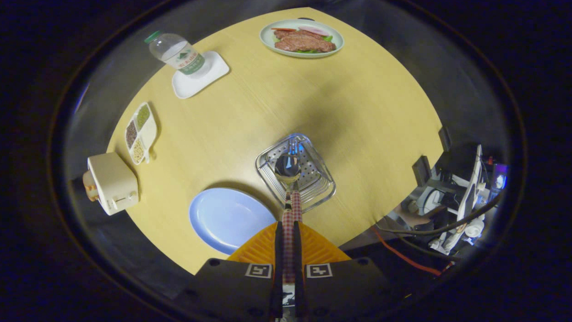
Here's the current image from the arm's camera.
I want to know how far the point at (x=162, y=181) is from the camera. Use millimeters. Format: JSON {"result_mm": 281}
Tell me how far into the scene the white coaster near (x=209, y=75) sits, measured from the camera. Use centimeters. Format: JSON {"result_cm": 25.7}
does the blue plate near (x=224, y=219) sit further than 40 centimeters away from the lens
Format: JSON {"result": false}
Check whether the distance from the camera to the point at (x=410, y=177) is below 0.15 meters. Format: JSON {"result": false}
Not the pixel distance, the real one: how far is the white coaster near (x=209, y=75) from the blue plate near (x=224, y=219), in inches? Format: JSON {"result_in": 14.7}
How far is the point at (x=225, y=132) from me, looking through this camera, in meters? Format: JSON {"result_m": 0.278}
